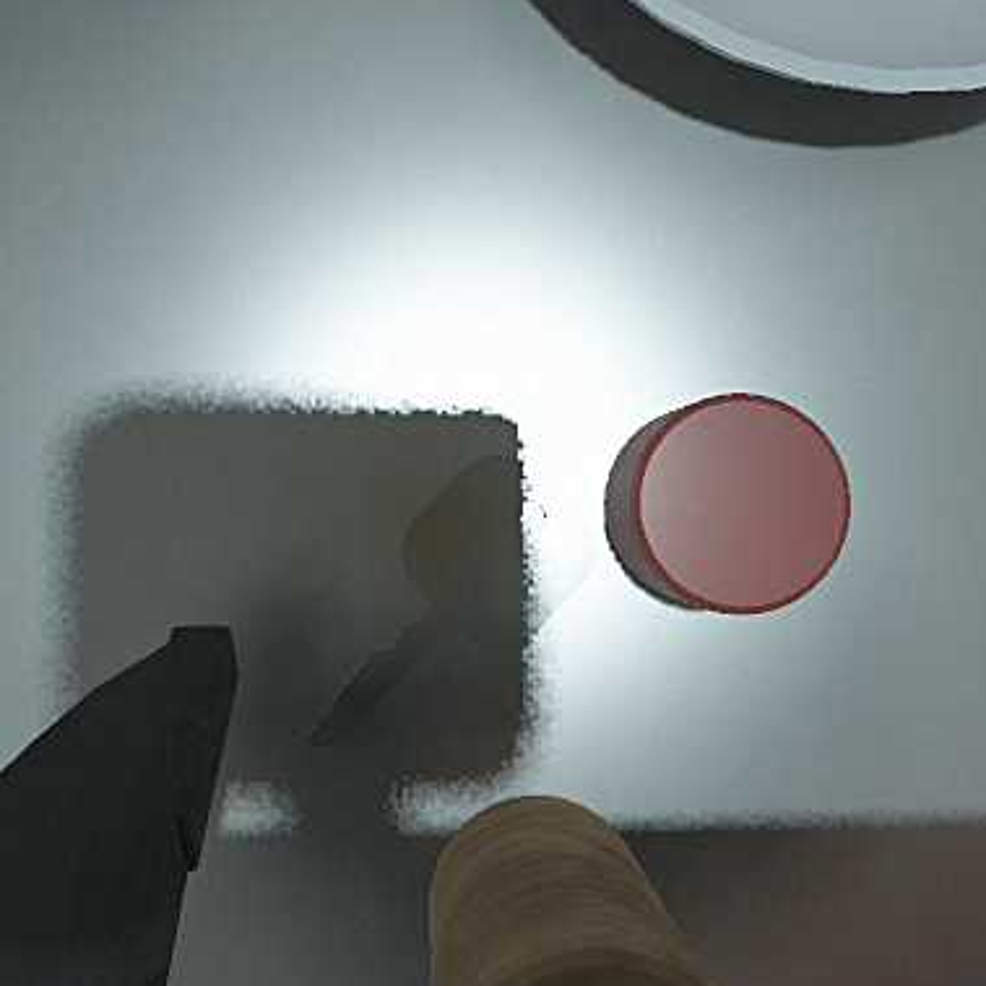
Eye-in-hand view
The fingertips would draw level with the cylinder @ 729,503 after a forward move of four centimetres.
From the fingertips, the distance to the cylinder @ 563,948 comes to four centimetres.
